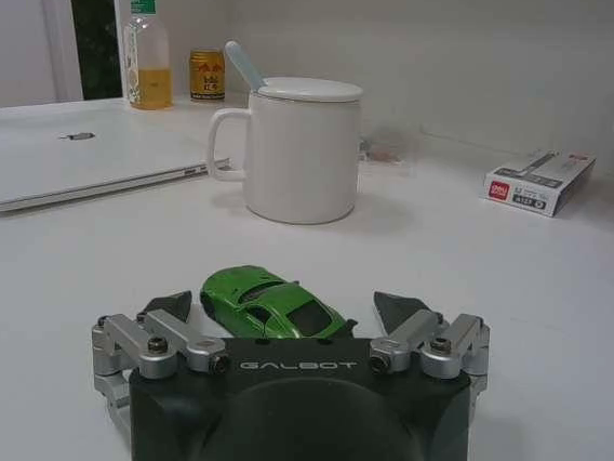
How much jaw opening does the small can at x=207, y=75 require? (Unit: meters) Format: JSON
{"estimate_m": 0.061}
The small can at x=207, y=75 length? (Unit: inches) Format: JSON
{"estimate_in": 3.4}
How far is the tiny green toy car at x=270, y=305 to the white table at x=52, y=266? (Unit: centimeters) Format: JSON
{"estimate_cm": 14.5}
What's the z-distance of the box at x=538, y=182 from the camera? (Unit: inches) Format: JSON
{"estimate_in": 13.8}
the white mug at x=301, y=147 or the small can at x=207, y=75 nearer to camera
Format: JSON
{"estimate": "white mug"}
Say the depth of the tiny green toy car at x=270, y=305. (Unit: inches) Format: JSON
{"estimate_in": 7.3}
